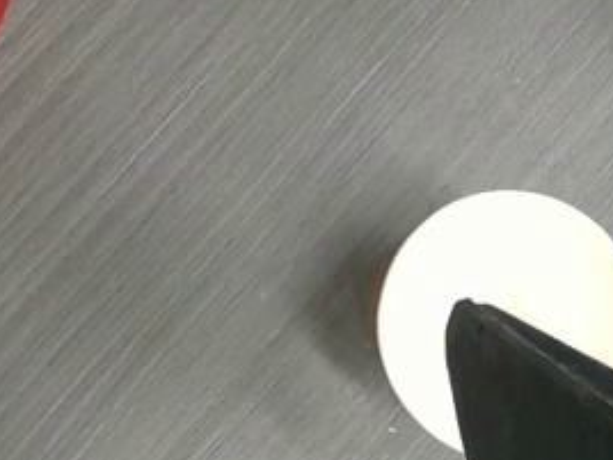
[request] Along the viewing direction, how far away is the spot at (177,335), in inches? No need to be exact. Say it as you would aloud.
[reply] fifteen inches
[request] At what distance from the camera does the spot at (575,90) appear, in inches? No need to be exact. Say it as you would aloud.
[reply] sixteen inches
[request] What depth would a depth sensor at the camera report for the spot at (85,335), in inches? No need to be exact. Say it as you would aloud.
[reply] fifteen inches
